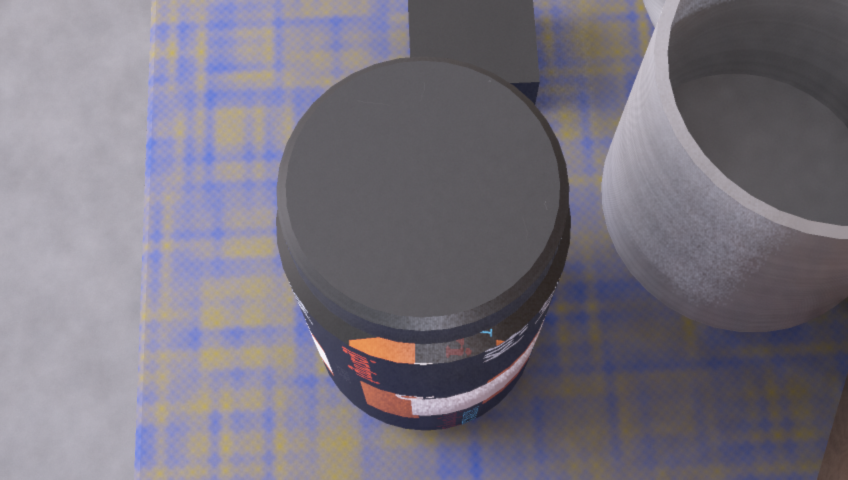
**What depth would a depth sensor at the camera report for the surface at (231, 396)?
1: 223 mm
2: 315 mm**
2

**What depth would a depth sensor at the camera report for the jar at (423, 236)?
1: 126 mm
2: 75 mm
3: 212 mm
4: 356 mm**
3

**What depth would a depth sensor at the camera report for the surface at (361, 348)?
1: 225 mm
2: 108 mm**
1

**What depth would a depth sensor at the camera report for the surface at (686, 446)?
1: 920 mm
2: 179 mm
3: 533 mm
4: 309 mm**
4

**What depth would a depth sensor at the camera report for the surface at (427, 152)?
1: 217 mm
2: 402 mm
3: 117 mm**
1

**What depth would a depth sensor at the camera report for the surface at (755, 165)?
1: 1105 mm
2: 331 mm
3: 604 mm**
2

**How far away from the viewer does the surface at (819, 148) sit?
1: 167 mm
2: 332 mm
3: 661 mm**
2

